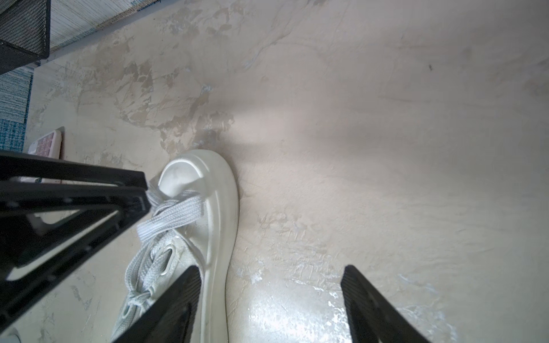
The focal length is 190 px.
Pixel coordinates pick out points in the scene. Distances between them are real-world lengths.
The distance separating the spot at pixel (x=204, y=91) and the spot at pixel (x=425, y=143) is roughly 24.8 cm.
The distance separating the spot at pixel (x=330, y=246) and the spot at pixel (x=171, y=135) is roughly 24.6 cm.
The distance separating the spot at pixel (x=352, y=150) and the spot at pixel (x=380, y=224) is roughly 6.5 cm.
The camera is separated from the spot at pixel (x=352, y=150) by 17.9 cm.
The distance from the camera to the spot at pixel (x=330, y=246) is 18.0 cm.
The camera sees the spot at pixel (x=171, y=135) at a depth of 27.5 cm.
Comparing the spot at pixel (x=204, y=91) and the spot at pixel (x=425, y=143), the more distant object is the spot at pixel (x=204, y=91).
